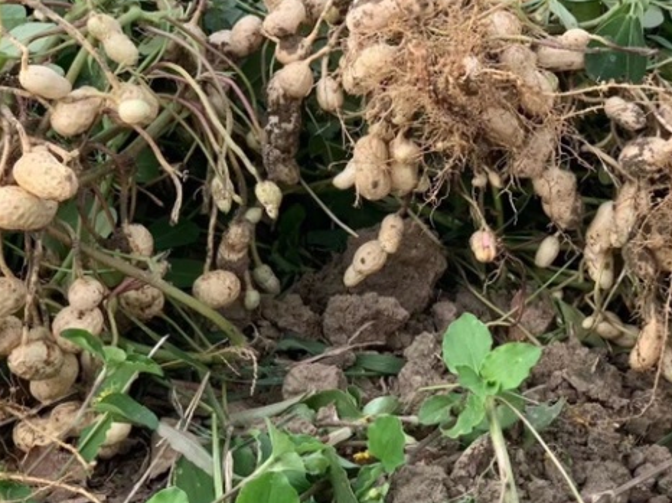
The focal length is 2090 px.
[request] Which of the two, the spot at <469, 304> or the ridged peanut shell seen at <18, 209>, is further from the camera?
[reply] spot at <469, 304>
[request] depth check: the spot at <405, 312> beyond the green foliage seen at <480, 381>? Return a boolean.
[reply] true
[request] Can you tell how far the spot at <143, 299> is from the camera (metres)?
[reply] 0.972
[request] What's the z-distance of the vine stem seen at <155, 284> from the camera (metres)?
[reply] 0.960
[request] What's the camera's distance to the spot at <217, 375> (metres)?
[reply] 1.004
